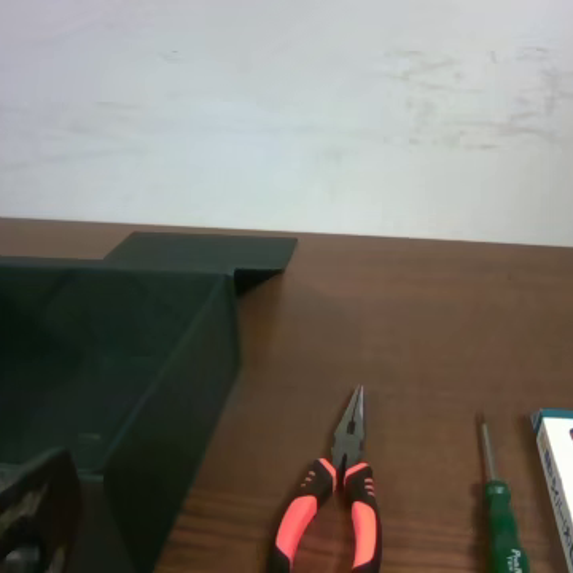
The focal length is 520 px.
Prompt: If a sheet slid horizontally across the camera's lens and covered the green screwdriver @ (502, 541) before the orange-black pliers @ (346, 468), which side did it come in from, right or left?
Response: right

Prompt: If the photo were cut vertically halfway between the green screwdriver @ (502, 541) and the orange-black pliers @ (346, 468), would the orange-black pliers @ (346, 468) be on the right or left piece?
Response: left

